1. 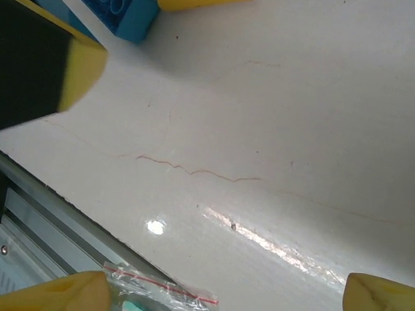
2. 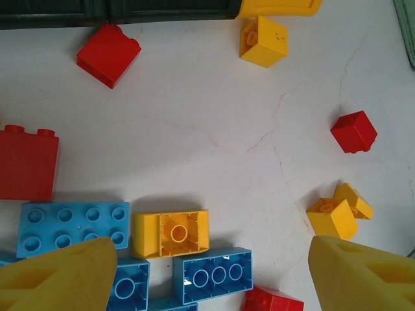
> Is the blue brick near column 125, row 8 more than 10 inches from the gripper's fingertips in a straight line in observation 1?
no
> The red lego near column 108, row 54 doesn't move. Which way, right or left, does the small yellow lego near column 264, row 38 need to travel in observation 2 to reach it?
left
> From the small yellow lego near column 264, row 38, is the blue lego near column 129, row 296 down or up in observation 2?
down
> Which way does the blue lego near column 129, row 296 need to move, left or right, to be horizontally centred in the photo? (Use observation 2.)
right
